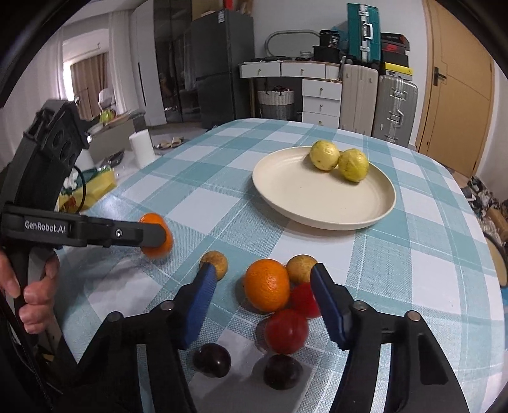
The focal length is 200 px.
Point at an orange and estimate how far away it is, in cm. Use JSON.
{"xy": [267, 287], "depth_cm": 12.5}
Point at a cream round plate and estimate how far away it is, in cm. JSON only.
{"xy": [313, 197], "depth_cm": 24.8}
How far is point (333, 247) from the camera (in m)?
0.190
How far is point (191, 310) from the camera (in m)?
0.079
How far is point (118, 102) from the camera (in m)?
2.027
